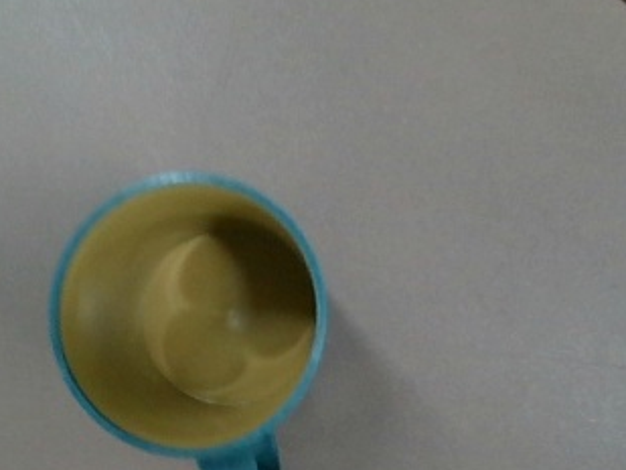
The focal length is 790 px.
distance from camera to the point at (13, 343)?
32.3 cm

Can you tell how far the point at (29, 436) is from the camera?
31.8 cm

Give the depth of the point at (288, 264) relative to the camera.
32.0 cm

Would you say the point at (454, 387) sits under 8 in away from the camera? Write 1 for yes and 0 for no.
0

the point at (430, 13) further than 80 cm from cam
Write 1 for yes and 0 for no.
0

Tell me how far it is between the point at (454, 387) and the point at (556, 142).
10.7 cm

